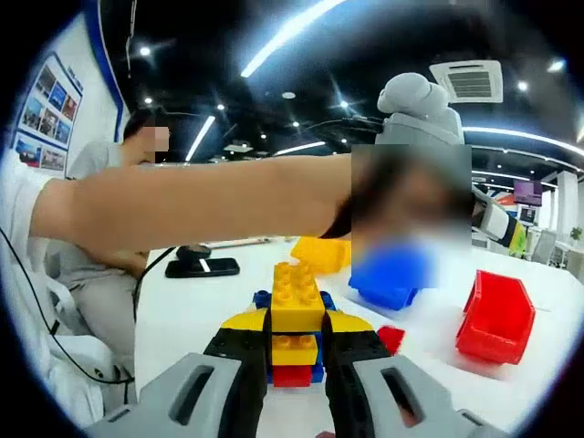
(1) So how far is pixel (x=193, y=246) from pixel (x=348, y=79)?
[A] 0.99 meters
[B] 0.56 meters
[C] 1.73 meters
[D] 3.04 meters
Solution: [D] 3.04 meters
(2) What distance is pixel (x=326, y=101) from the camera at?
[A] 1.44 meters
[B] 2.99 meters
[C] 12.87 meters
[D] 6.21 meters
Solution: [B] 2.99 meters
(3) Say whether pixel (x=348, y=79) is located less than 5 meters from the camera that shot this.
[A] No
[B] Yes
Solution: [B] Yes
